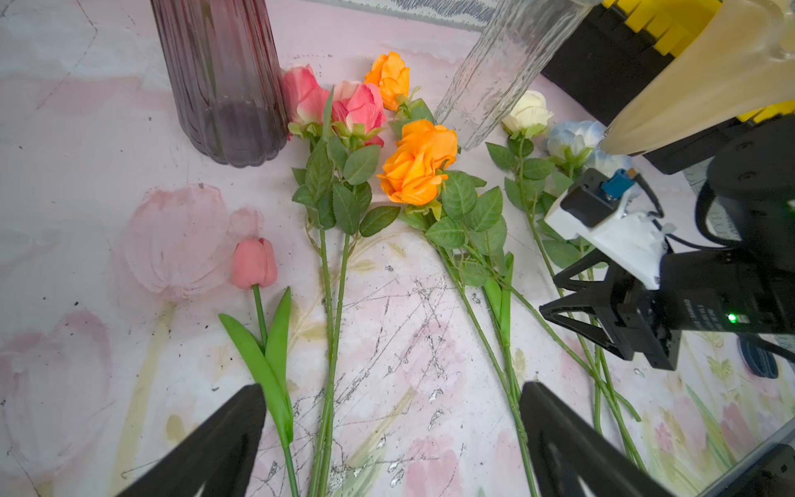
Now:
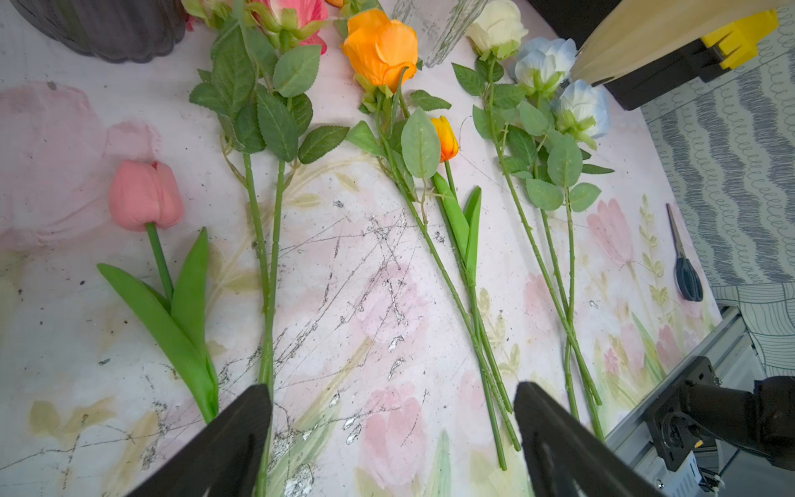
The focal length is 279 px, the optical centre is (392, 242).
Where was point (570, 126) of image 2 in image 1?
hidden
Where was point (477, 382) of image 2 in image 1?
[513, 442]
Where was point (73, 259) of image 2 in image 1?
[202, 309]
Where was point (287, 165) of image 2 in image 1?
[351, 237]
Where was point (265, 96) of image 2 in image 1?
[339, 186]
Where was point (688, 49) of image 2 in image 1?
[722, 125]
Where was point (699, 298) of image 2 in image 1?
[774, 375]
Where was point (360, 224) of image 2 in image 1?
[406, 285]
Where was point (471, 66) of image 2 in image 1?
[503, 144]
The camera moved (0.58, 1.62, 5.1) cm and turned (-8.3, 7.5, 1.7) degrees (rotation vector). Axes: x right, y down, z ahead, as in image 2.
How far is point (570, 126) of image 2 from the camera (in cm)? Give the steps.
In image 1: hidden, so can't triangulate
Depth ≈ 39.6 cm
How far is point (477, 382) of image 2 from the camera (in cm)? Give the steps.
In image 1: (513, 442)
Lens distortion: small, but non-square pixels can throw off triangulation
Depth ≈ 27.9 cm
